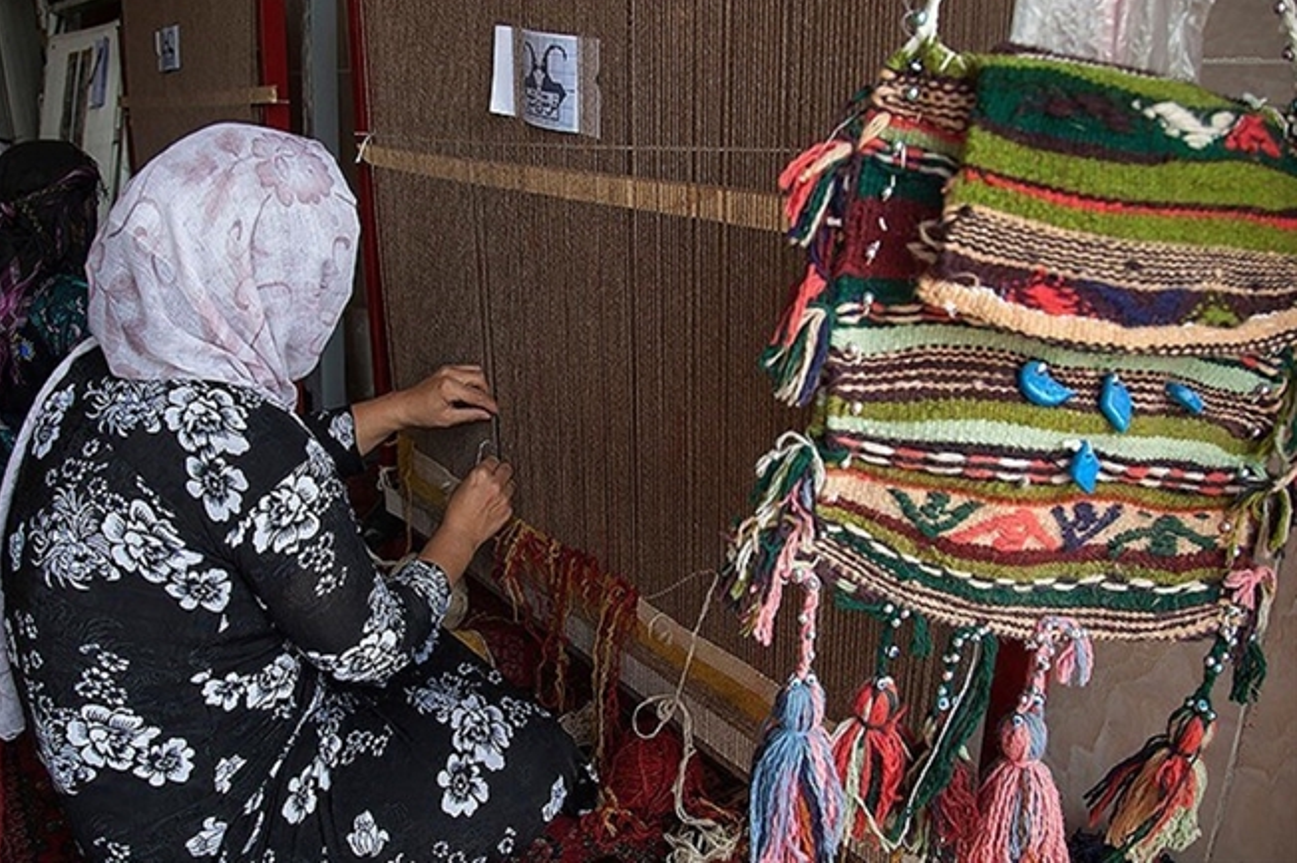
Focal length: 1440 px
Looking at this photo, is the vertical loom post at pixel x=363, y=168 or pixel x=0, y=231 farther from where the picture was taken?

Pixel x=0, y=231

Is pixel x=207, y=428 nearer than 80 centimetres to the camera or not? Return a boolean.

False

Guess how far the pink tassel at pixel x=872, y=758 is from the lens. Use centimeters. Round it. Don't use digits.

Ninety-six centimetres

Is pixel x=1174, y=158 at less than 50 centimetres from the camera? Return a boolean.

False

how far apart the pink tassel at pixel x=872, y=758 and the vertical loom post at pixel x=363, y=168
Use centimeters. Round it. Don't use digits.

One hundred twenty-five centimetres

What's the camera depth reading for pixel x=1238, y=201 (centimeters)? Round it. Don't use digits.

Seventy-nine centimetres

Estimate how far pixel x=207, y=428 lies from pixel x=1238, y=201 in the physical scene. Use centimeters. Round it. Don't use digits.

Eighty-five centimetres

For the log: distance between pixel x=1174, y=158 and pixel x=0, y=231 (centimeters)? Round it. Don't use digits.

One hundred ninety-six centimetres

